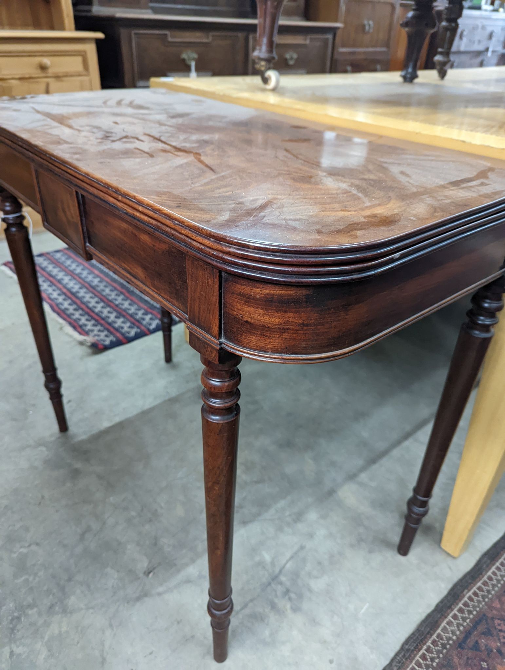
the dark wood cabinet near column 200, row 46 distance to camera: 3543 millimetres
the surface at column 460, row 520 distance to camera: 1809 millimetres
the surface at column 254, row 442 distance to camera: 2158 millimetres
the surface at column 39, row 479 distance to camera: 2000 millimetres
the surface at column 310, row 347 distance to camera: 1200 millimetres
